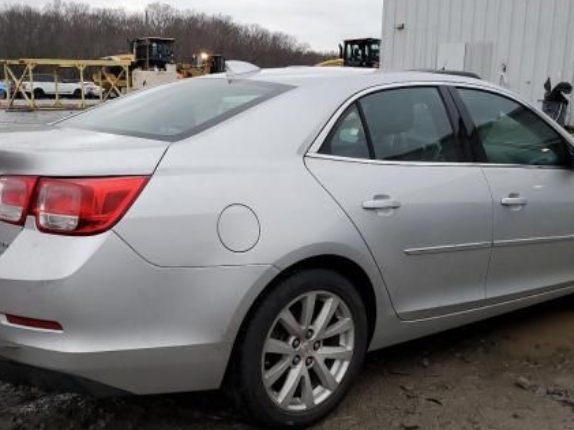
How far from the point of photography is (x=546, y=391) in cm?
341

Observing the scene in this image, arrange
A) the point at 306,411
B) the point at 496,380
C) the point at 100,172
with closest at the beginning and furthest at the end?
the point at 100,172, the point at 306,411, the point at 496,380

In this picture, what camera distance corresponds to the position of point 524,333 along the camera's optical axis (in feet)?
13.8

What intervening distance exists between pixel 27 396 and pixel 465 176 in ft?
7.76

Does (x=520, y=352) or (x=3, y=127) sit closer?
(x=3, y=127)

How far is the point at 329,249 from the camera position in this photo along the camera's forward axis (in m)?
2.83

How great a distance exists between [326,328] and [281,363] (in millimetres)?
257

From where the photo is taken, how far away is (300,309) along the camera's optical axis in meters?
2.85

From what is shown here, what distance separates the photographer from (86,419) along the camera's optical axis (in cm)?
302

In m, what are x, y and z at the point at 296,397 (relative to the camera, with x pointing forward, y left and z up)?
(2.92, -0.04, -0.78)

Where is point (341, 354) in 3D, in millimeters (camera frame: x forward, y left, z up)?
(3012, -240, -610)

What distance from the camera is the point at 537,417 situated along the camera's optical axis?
10.2 feet

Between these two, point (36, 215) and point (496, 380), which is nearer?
point (36, 215)

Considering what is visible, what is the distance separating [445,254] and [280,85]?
1127mm

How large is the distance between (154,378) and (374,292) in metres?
1.08

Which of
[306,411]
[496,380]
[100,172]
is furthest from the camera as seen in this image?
[496,380]

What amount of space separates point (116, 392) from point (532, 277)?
2487 mm

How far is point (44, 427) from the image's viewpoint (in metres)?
2.94

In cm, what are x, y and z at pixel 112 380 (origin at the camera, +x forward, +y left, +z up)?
(244, 62, -58)

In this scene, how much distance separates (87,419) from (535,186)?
8.54 feet

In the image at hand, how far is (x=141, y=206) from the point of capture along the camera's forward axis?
243cm

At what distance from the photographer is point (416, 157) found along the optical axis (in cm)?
334

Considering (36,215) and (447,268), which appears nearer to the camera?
(36,215)
